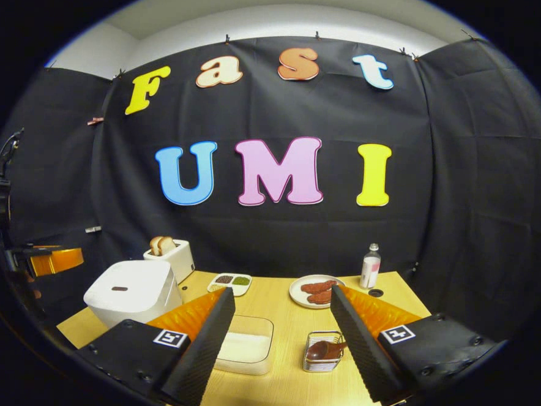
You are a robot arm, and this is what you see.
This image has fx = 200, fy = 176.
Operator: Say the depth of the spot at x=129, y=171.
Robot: 84.6cm
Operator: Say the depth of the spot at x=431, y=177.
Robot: 77.8cm
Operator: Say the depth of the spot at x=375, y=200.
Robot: 81.2cm
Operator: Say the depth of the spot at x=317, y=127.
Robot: 79.0cm
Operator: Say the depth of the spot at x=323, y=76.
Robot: 76.9cm
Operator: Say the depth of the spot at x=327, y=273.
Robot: 85.9cm
